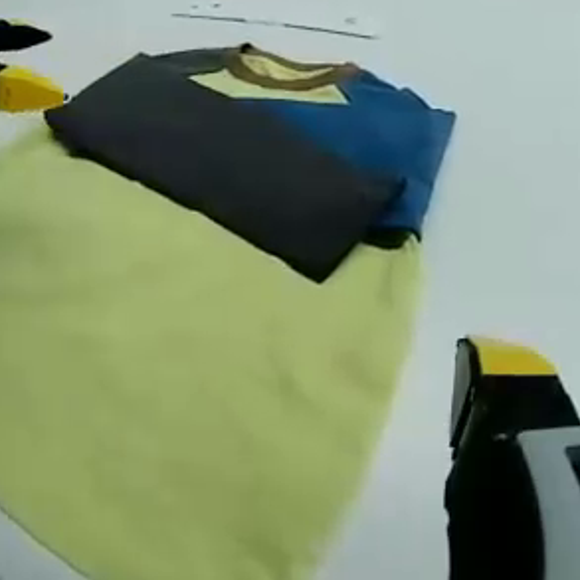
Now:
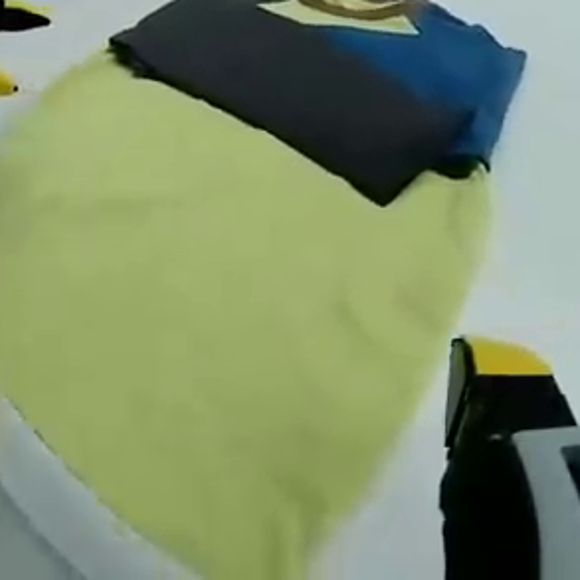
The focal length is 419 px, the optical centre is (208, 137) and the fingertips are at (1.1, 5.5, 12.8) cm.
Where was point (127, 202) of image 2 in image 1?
[69, 288]
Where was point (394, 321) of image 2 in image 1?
[337, 391]
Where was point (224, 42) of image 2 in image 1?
[156, 119]
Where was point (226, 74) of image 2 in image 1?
[159, 153]
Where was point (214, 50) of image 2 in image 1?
[147, 128]
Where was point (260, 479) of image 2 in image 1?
[222, 538]
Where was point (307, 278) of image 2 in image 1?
[250, 356]
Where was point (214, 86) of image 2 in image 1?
[148, 166]
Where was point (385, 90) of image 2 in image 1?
[316, 164]
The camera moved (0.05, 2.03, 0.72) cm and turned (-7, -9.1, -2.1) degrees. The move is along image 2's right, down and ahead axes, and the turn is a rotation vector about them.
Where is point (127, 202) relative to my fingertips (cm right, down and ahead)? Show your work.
Same point in image 1: (69, 288)
Lens distortion: too large to triangulate
Depth by eye ≈ 24.8 cm
Right of the camera = (x - centre x) × depth / focal length = (127 - 208) × 24.8 / 419 = -4.8 cm
Down from the camera = (y - centre y) × depth / focal length = (202 - 137) × 24.8 / 419 = 3.8 cm
From the fingertips = (right, down, depth) - fingertips = (-4.8, 3.8, 24.8) - (1.1, 5.5, 12.8) = (-5.9, -1.7, 12.0) cm
Between the fingers? no
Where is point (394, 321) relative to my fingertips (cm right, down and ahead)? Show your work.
Same point in image 1: (337, 391)
Lens distortion: too large to triangulate
Depth by eye ≈ 15.8 cm
Right of the camera ≈ 8.2 cm
Down from the camera ≈ 8.1 cm
From the fingertips = (right, down, depth) - fingertips = (8.2, 8.1, 15.8) - (1.1, 5.5, 12.8) = (7.1, 2.6, 3.0) cm
Between the fingers? no
